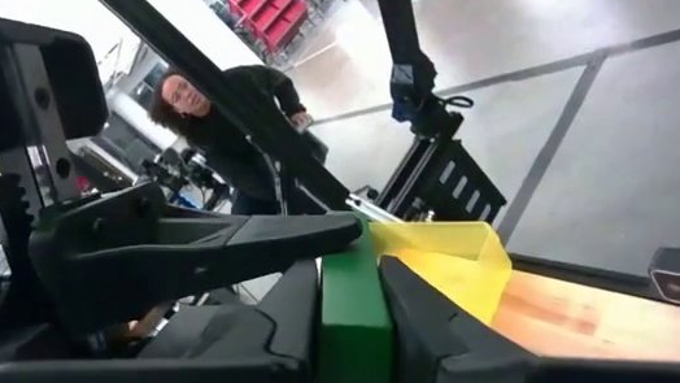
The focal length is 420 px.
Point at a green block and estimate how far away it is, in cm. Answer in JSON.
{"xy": [357, 325], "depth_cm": 7.6}
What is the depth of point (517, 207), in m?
1.739
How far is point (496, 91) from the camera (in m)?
2.377
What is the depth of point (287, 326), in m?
0.069
